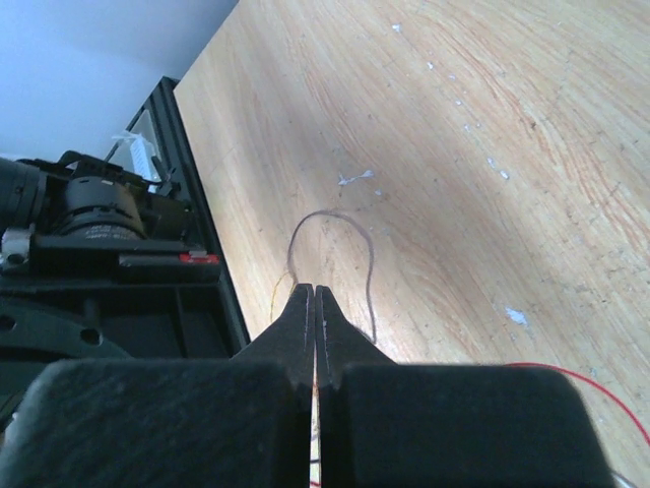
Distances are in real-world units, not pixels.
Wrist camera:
The distance of the point at x=622, y=327 from the point at x=210, y=128 is about 531 mm.
Taking depth into account, the point at x=98, y=313 and the point at x=610, y=437 are 289 mm apart.
The point at x=610, y=437 is at a depth of 234 mm.
The range from the camera to the point at x=433, y=290 is 321 mm.
